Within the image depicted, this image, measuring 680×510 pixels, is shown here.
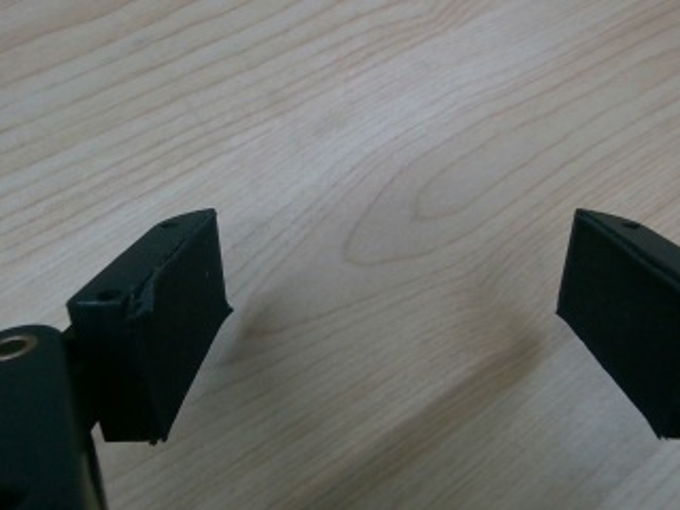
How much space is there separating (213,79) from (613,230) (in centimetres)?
11.5

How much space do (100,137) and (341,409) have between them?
100mm

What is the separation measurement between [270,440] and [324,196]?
0.205ft

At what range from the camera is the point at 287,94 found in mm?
137

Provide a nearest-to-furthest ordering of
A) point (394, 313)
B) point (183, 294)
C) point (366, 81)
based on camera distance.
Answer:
1. point (183, 294)
2. point (394, 313)
3. point (366, 81)

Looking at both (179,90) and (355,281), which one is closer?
(355,281)

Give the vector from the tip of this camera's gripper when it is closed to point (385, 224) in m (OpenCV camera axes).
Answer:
(0.001, -0.004, 0.015)

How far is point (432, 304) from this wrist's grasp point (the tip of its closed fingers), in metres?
0.022

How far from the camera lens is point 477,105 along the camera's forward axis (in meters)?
0.134

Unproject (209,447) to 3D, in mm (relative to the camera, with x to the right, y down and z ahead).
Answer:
(-29, 43, 105)

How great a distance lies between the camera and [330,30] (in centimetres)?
14.4

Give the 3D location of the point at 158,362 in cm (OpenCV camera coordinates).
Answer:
(-3.0, 1.8, 7.7)

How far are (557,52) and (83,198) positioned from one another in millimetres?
145

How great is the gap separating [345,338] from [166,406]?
45mm

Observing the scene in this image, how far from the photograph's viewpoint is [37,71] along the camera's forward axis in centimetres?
14.2

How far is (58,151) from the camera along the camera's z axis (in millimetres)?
133

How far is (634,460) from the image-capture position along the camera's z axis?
0.101 meters

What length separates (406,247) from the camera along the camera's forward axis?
0.392 ft

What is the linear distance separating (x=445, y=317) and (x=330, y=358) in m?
0.030

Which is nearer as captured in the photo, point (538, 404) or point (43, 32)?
point (538, 404)

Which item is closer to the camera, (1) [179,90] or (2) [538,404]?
(2) [538,404]

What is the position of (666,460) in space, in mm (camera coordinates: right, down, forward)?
(74, 47, 100)

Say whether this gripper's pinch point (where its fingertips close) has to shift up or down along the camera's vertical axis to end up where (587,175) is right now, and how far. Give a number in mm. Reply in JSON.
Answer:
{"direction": "up", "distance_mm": 18}

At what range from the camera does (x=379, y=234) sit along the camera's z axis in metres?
0.121

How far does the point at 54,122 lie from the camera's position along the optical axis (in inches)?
5.35

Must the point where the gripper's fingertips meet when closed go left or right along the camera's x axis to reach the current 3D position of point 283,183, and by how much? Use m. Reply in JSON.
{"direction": "left", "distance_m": 0.026}

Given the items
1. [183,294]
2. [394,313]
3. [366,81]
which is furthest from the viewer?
[366,81]
